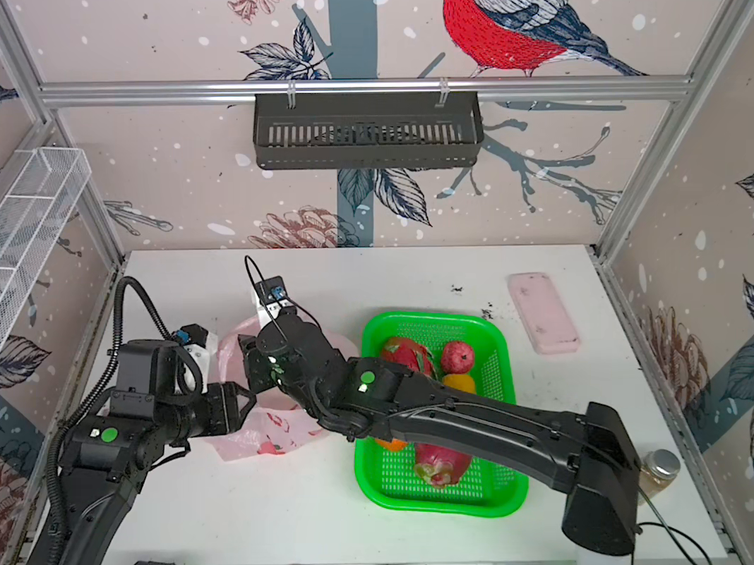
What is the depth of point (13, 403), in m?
0.90
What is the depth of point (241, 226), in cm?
125.2
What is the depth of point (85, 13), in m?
0.88
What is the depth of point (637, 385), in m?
1.02
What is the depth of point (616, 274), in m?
1.27
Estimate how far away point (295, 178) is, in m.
1.15
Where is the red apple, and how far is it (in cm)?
(457, 355), 97.2 cm
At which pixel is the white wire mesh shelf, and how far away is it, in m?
(8, 244), 0.827 m
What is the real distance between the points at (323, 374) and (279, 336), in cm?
6.4
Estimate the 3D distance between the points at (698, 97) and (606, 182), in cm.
23.6
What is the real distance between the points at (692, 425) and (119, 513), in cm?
101.8
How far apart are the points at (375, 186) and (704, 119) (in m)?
0.64
